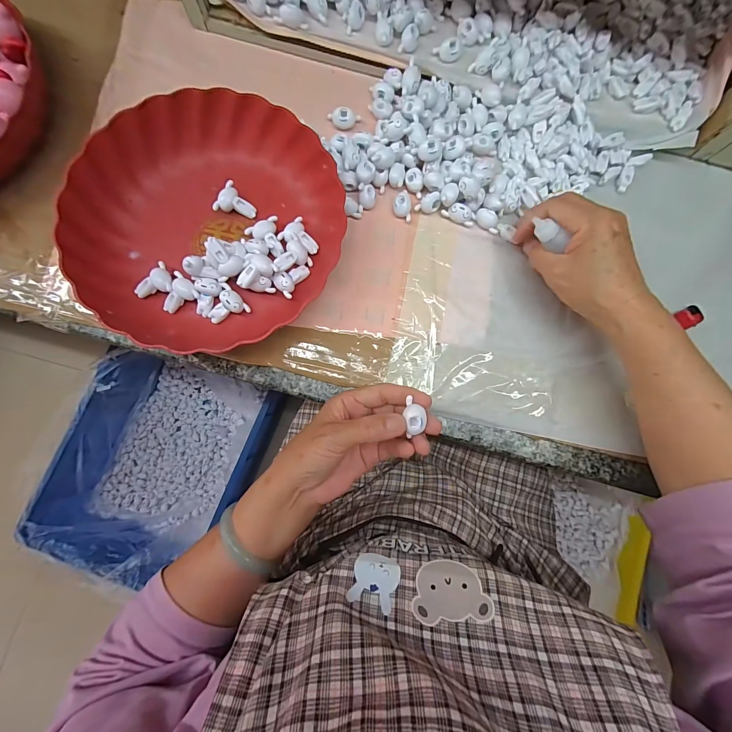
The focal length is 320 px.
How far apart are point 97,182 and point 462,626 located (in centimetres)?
47.4

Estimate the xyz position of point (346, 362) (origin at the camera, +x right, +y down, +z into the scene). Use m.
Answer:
(-0.019, -0.004, 0.320)

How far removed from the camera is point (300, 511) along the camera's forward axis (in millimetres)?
269

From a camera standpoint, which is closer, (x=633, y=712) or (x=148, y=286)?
(x=633, y=712)

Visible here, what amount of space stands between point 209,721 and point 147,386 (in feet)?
3.29

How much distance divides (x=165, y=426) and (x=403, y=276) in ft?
3.27

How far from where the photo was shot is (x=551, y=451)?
32.3cm

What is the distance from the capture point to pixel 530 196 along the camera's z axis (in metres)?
0.33

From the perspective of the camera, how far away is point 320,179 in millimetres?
313

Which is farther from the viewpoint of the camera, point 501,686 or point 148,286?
point 148,286

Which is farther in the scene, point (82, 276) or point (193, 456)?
point (193, 456)

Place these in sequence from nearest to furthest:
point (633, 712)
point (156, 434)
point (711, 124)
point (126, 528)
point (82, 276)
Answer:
point (633, 712) → point (82, 276) → point (711, 124) → point (126, 528) → point (156, 434)

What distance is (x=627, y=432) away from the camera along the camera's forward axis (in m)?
0.31

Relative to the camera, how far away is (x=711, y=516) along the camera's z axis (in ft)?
0.76

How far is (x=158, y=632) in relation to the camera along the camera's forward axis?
9.77 inches

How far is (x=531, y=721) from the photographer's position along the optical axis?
0.537 feet

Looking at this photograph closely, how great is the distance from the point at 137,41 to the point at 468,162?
0.40 metres

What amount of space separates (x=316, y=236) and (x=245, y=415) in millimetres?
781

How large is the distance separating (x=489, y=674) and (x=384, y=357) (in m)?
0.24

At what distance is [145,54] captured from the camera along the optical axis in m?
0.36

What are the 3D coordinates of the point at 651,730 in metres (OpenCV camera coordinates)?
(0.140, 0.179, 0.158)

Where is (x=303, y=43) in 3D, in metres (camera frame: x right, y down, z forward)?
(-0.070, -0.359, 0.359)

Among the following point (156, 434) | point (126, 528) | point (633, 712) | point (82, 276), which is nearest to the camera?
point (633, 712)
